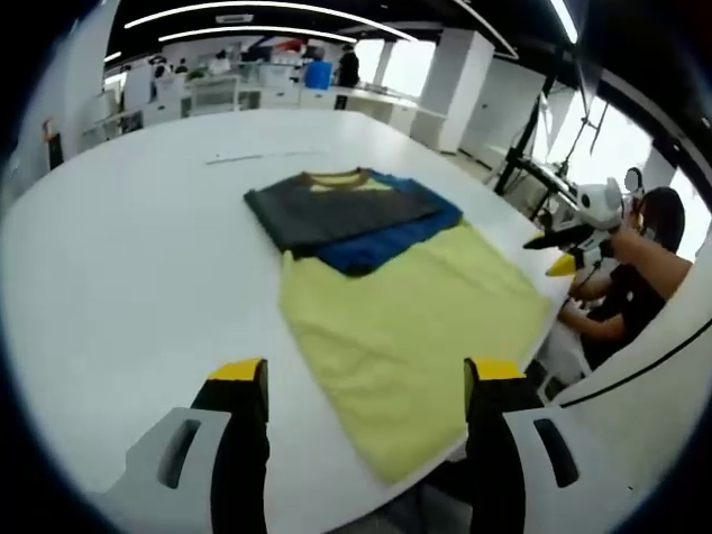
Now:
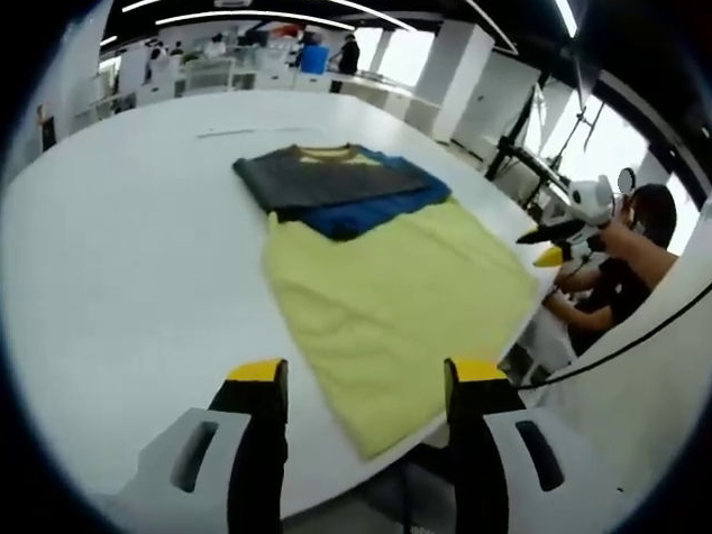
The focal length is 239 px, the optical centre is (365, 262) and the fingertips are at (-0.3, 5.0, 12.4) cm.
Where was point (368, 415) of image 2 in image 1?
[387, 446]
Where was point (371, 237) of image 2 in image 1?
[385, 270]
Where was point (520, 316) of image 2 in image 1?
[532, 340]
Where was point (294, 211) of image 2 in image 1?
[309, 247]
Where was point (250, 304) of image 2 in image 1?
[264, 342]
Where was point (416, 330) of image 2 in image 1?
[431, 363]
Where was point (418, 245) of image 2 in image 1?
[430, 274]
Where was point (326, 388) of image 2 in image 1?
[348, 425]
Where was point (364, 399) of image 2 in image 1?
[384, 432]
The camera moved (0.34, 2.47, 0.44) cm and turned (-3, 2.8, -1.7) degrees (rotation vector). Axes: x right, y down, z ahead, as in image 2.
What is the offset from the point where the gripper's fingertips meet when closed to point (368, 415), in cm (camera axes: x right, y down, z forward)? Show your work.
Same point in image 1: (387, 446)
Lens distortion: too large to triangulate
Depth ~ 14.3 cm
Right of the camera ~ 0.2 cm
Down from the camera ~ 10.8 cm
Offset = (right, down, depth) - fingertips = (0.2, 10.8, 14.3) - (-0.3, 5.0, 12.4) = (0.5, 5.8, 1.9) cm
Between the fingers? no
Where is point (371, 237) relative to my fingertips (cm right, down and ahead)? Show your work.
Same point in image 1: (385, 270)
Lens distortion: small
With the camera's turn undone = (385, 270) rotated by (3, -2.8, 1.7) degrees = (373, 258)
Parallax in y = 258 - 237 = 21 px
Pixels from centre = 258 - 262 = -4 px
Depth = (focal length * move down - pixels from centre * move ahead) / parallax = (239 * 2.47 - (-4) * 0.44) / 21 = (590.33 - (-1.76)) / 21 = 592.09 / 21 = 28.2 cm
Right of the camera = (x - centre x) * depth / focal length = (371 - 365) * 28.2 / 239 = 0.7 cm
Down from the camera = (y - centre y) * depth / focal length = (237 - 262) * 28.2 / 239 = -2.9 cm
Offset = (right, down, depth) - fingertips = (0.7, -2.9, 28.2) - (-0.3, 5.0, 12.4) = (1.0, -7.9, 15.8) cm
Between the fingers? no
